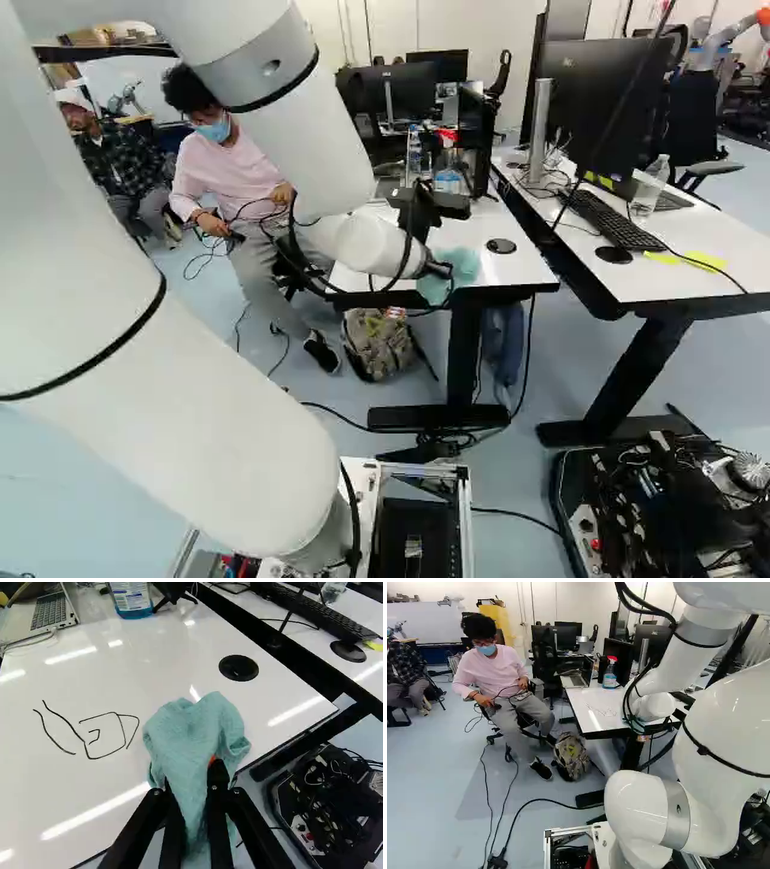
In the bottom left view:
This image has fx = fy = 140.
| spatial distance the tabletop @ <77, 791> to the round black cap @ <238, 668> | 362 millimetres |
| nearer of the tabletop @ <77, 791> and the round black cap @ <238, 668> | The tabletop |
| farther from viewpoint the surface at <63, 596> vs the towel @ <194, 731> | The surface at <63, 596> |
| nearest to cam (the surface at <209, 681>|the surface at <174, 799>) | The surface at <174, 799> |
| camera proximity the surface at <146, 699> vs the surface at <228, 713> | The surface at <228, 713> |
